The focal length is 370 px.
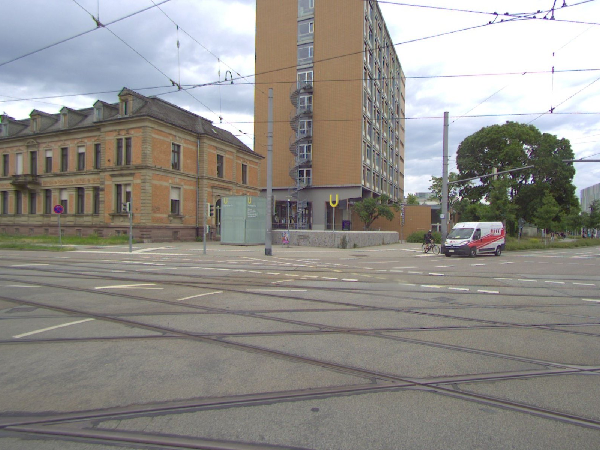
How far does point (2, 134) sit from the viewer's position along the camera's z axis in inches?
1664

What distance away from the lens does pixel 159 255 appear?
1929 cm

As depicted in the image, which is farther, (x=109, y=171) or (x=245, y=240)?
(x=109, y=171)

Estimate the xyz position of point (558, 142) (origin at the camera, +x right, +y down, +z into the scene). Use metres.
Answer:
(40.08, -12.26, 57.44)

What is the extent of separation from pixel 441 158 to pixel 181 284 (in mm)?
25540

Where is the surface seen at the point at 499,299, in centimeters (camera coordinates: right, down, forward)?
(423, 152, 782)

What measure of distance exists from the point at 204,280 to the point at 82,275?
3897mm

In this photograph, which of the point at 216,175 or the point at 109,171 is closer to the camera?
the point at 109,171

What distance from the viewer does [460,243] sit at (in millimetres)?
25727

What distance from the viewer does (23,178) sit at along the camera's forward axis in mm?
39079

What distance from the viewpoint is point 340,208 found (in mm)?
58735

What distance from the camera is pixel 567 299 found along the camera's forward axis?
8.05 meters

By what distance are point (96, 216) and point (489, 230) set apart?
116 ft

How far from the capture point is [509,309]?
22.8ft

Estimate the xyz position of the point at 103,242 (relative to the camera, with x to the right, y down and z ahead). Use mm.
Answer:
(-15319, 1299, 28752)

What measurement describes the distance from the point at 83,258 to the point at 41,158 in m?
31.4

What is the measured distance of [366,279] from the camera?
10.6 meters

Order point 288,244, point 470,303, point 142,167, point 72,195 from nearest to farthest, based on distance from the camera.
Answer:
point 470,303, point 288,244, point 142,167, point 72,195

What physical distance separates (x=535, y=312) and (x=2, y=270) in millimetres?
14506

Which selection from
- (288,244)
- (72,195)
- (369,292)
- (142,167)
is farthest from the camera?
(72,195)

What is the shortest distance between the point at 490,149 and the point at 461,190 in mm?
13531

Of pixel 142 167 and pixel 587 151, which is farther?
pixel 142 167

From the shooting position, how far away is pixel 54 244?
25.1 meters
